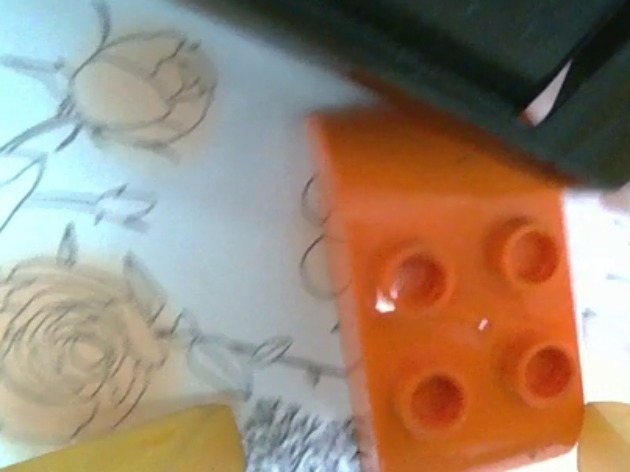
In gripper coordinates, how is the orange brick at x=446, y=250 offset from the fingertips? Right: 0.5cm, up: 2.9cm, forward: 0.5cm
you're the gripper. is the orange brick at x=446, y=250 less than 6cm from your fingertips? Yes
